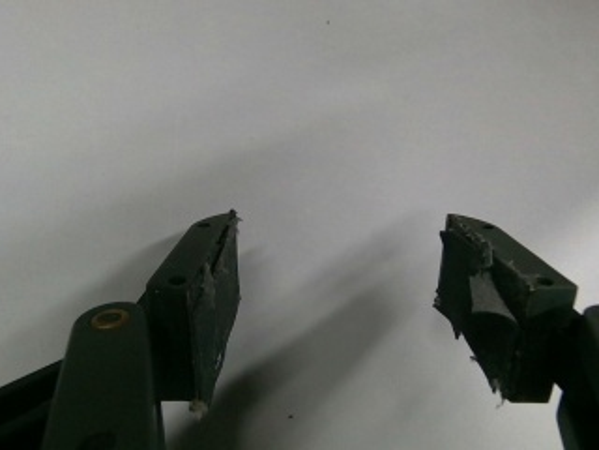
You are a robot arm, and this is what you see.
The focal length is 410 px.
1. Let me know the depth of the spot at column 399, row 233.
13.2 cm
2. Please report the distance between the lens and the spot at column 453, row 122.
16.0 cm
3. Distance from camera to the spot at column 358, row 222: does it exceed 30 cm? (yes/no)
no
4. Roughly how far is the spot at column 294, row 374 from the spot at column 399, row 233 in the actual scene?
5.6 cm
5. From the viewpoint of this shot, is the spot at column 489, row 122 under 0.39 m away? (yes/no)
yes
